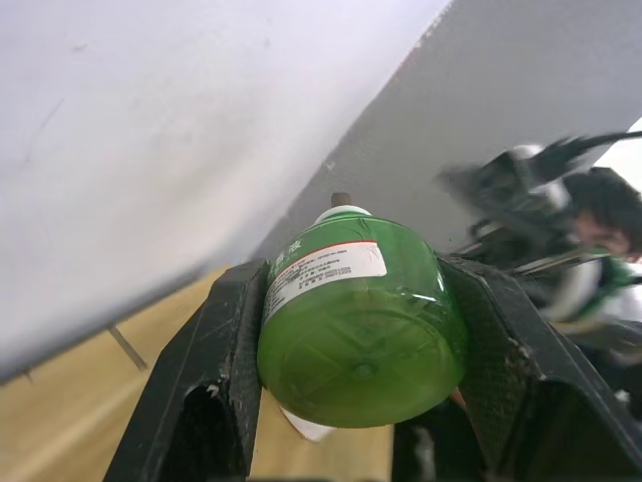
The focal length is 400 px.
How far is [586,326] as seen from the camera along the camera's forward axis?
24.3cm

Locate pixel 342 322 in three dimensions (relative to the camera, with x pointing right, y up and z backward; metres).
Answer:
(0.004, -0.014, -0.068)

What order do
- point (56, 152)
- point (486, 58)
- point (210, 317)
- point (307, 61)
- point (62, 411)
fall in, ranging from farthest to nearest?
point (486, 58)
point (307, 61)
point (62, 411)
point (56, 152)
point (210, 317)

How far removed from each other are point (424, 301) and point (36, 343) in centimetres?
30.6

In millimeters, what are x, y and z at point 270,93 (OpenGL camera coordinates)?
(-40, 123, -334)

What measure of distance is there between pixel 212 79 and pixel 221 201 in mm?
177

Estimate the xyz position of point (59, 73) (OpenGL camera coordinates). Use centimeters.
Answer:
(-10.0, 6.4, -15.2)

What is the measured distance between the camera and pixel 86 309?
0.31 m

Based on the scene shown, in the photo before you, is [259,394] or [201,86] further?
[201,86]

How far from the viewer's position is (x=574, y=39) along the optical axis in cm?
58.3

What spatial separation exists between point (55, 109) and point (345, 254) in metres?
0.15

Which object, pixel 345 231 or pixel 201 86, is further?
pixel 201 86

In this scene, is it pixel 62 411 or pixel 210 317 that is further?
pixel 62 411

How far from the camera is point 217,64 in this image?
0.786 feet

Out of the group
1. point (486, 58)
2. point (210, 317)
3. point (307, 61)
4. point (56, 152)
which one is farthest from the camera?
point (486, 58)

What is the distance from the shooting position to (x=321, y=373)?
72 millimetres

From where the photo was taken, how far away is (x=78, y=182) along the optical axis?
202 mm

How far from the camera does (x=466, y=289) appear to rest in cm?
7.6

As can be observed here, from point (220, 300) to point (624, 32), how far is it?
748mm

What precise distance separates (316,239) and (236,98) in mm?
235

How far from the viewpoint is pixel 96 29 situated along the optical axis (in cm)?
15.3

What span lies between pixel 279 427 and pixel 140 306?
0.18m

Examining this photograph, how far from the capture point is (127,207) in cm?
25.8
